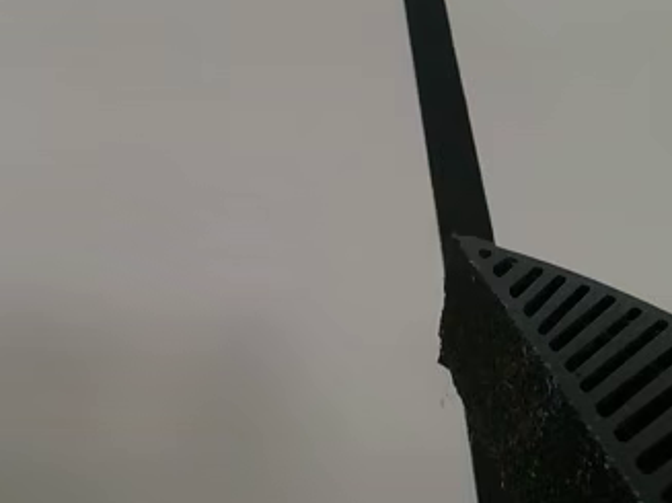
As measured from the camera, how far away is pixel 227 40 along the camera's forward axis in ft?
1.537

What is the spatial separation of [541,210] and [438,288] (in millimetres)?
74

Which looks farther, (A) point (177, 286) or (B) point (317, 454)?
(A) point (177, 286)

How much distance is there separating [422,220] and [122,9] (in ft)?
0.763

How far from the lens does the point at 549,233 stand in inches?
15.54

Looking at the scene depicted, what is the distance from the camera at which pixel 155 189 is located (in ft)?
1.269

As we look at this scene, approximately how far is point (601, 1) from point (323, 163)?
232mm

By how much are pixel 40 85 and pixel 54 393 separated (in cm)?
19.7

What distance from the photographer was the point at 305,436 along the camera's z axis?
12.24 inches

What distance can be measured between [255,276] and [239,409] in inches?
2.66

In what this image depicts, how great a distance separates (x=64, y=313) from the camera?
335mm

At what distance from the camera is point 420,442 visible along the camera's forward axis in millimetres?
316

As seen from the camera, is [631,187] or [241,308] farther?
[631,187]

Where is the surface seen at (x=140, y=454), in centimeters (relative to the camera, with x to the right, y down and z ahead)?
(-7.4, 7.7, 29.8)

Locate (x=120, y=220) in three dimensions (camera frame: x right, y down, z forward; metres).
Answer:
(-0.102, -0.014, 0.372)

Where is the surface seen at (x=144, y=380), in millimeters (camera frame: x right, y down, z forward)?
(-77, 52, 319)

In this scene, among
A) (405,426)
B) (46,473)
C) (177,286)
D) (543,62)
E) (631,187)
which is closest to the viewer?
(46,473)

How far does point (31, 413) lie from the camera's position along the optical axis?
0.303m

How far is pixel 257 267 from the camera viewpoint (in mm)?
362

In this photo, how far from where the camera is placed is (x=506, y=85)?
0.463 m

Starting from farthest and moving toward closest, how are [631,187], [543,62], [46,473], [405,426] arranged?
[543,62], [631,187], [405,426], [46,473]

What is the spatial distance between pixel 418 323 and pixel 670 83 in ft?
0.764

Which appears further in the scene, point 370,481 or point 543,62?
point 543,62
